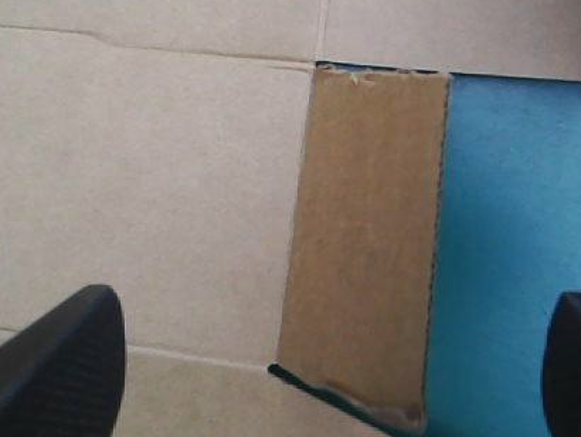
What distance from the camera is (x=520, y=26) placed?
218mm

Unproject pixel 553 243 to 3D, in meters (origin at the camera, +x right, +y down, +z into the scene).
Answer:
(0.084, 0.008, 0.223)

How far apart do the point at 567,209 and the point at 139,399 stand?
0.514 ft

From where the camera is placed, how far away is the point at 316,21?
9.06 inches

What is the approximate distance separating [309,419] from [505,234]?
8.9 cm

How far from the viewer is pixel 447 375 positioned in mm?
234

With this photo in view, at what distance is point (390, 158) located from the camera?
0.736ft

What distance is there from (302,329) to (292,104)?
75 mm

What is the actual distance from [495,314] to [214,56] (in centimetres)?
12.7

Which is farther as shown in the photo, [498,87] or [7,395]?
[498,87]

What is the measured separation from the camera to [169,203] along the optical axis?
245 millimetres

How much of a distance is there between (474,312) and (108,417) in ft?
0.47

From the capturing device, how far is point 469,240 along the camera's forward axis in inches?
8.98

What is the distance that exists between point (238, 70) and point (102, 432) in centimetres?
14.6

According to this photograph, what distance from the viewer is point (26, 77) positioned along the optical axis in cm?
25.1

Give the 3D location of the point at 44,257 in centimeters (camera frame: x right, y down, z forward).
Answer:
(-8.6, 1.3, 25.4)

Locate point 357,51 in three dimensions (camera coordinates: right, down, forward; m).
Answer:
(0.022, -0.055, 0.228)

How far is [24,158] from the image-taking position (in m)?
0.25

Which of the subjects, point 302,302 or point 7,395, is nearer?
point 7,395

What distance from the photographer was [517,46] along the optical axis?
0.22m

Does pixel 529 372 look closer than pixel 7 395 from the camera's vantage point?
No
